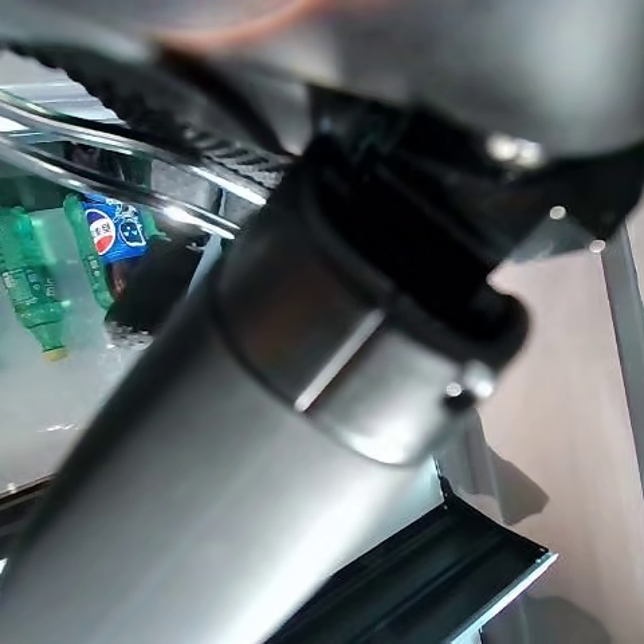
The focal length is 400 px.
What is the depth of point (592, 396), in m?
0.821
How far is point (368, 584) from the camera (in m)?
0.769
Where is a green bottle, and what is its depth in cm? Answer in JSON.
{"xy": [8, 228], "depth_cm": 56.2}
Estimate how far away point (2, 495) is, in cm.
59.7
